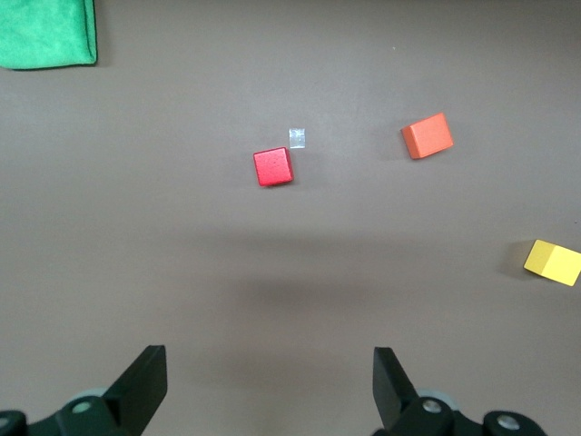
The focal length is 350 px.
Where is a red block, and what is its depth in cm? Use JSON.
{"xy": [273, 165], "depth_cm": 51.9}
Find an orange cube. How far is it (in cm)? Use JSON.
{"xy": [428, 136], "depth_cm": 49.0}
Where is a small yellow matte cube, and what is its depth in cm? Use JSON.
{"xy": [556, 262], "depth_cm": 50.8}
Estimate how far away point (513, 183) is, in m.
0.544
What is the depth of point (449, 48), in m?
0.520
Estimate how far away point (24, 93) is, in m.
0.563
